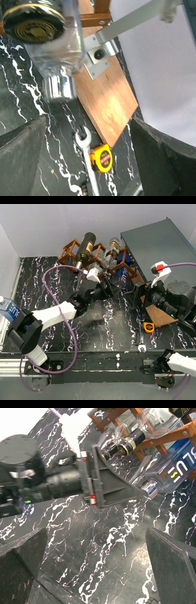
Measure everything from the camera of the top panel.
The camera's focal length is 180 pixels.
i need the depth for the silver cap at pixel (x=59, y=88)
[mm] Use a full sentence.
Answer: The photo places the silver cap at pixel (x=59, y=88) at a depth of 172 millimetres.
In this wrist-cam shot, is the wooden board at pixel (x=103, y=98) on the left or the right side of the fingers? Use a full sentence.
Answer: In this image, the wooden board at pixel (x=103, y=98) sits on the gripper's right.
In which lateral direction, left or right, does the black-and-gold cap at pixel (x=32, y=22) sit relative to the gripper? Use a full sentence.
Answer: With the gripper as reference, the black-and-gold cap at pixel (x=32, y=22) sits to the left.
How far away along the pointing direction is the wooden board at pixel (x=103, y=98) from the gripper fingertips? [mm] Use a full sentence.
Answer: The forward distance from the fingertips along the tool axis to the wooden board at pixel (x=103, y=98) is 219 millimetres.
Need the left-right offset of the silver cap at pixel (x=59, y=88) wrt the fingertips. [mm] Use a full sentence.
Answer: Lining my fingers up with the silver cap at pixel (x=59, y=88) takes a sideways move of 28 millimetres left.
